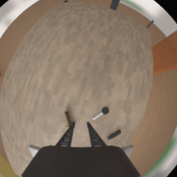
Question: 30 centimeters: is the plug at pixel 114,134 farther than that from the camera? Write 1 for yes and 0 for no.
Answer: 0

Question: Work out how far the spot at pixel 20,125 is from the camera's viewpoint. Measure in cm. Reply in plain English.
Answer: The spot at pixel 20,125 is at a depth of 17.5 centimeters.

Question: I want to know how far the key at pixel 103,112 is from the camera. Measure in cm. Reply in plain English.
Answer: The camera sees the key at pixel 103,112 at a depth of 20.3 centimeters.

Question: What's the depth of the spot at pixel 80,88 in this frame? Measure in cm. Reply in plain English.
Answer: Relative to the camera, the spot at pixel 80,88 sits at a depth of 20.6 centimeters.

